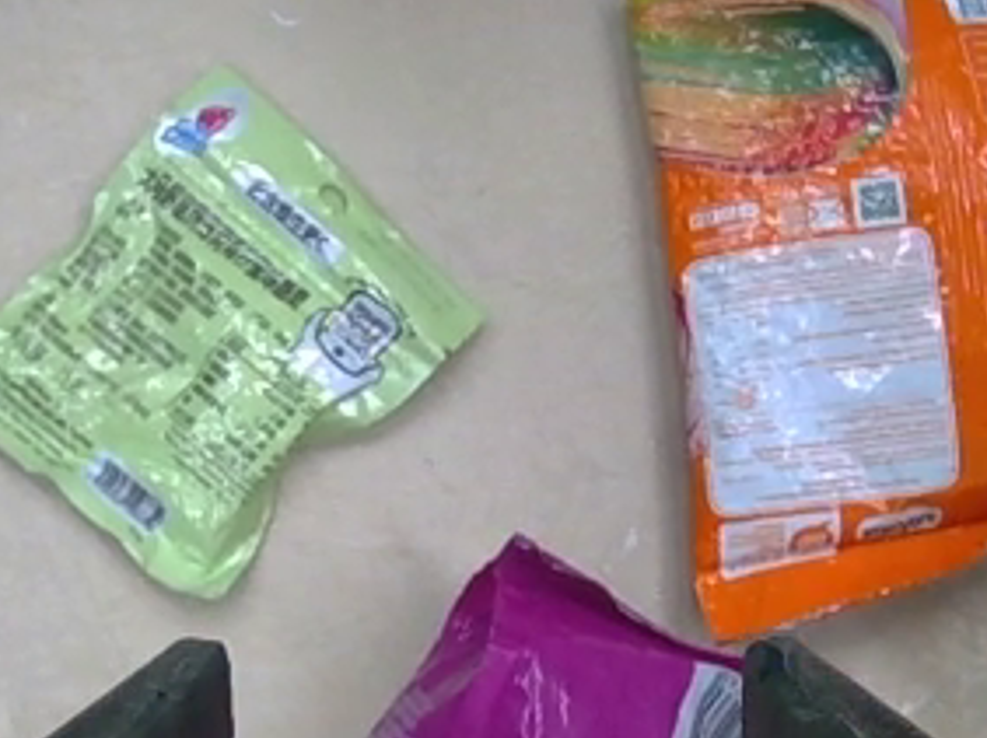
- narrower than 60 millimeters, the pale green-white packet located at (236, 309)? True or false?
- false
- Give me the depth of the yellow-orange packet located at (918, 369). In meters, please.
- 0.321 meters from the camera.
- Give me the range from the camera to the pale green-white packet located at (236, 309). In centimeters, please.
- 32.0 centimeters.
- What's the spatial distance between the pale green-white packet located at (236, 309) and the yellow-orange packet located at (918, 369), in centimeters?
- Just about 16.0 centimeters.
